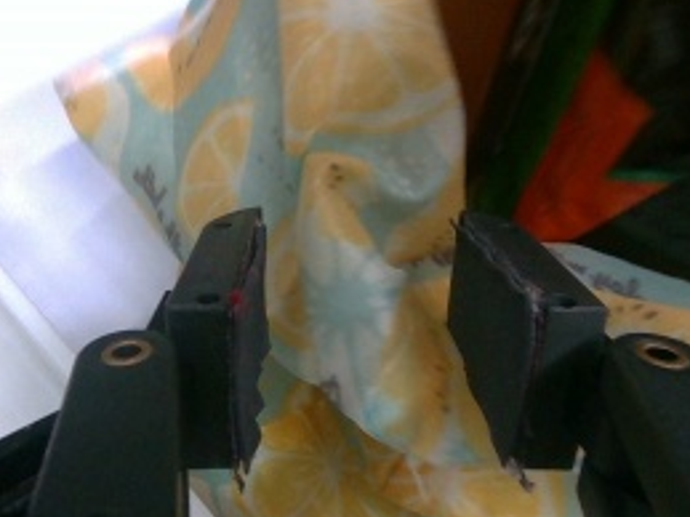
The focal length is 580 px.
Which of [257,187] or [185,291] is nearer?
[185,291]

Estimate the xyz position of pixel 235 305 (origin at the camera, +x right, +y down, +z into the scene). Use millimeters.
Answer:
(-14, 6, 74)

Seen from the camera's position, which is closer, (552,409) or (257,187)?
(552,409)

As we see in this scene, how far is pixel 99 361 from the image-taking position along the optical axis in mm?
67

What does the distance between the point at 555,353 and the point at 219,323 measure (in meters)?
0.04

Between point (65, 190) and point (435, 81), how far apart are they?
147mm

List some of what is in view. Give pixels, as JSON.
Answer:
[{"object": "bag", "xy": [329, 121]}]

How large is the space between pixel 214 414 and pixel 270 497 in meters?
0.05

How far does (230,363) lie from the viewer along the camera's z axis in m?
0.07

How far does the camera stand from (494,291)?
8.6 centimetres

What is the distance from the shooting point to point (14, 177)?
0.625 feet

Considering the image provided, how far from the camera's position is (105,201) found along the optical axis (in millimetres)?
189

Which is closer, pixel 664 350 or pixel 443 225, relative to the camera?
pixel 664 350

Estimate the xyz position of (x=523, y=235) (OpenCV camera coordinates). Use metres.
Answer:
(0.028, -0.004, 0.095)

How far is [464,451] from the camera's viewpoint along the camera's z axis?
3.97 inches

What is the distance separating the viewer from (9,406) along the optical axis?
0.492 feet

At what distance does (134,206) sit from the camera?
189 millimetres
